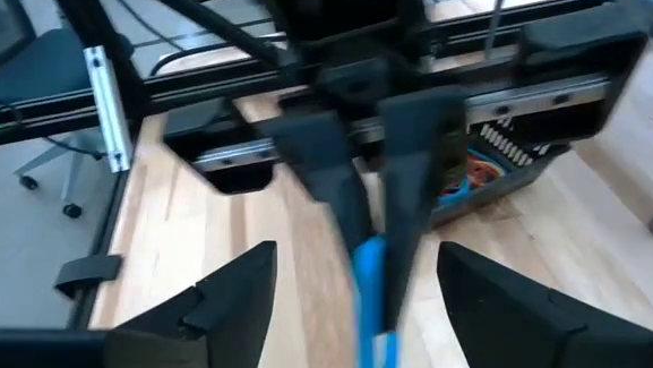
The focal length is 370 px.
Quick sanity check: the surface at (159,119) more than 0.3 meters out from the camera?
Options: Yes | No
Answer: Yes
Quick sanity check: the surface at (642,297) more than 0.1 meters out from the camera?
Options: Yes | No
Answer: Yes
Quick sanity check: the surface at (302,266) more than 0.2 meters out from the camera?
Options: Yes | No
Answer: Yes
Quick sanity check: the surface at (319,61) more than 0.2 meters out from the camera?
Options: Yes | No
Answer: No
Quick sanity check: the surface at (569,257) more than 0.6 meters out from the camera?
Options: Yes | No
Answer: No
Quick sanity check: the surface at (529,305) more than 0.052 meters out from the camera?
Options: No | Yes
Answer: Yes
